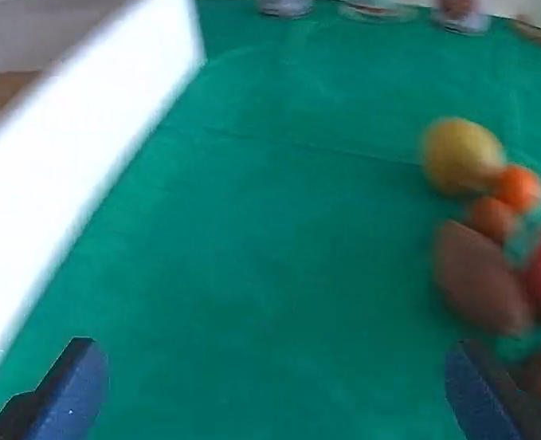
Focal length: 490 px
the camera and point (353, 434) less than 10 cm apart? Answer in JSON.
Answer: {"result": false}
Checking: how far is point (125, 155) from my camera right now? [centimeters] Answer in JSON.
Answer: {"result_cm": 37.0}
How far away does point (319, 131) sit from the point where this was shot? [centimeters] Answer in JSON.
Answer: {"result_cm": 36.6}
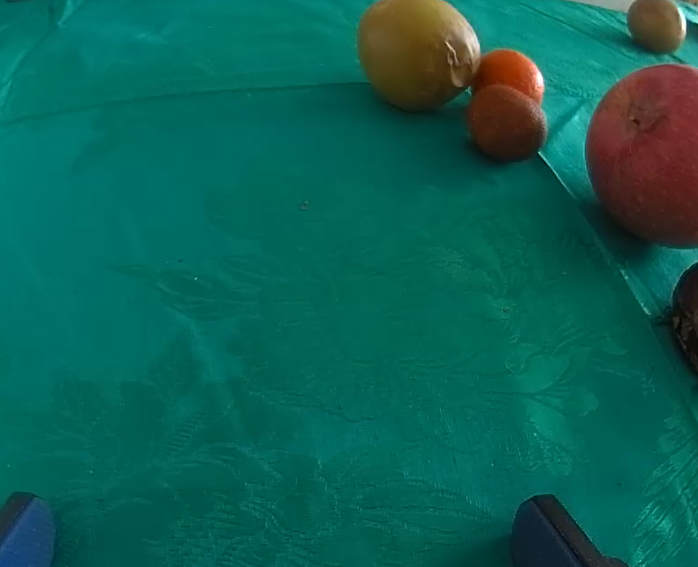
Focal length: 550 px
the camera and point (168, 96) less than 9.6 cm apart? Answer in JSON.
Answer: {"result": false}
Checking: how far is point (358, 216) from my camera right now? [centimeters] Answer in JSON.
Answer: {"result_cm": 17.7}
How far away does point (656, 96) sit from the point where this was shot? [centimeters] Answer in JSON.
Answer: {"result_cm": 15.7}
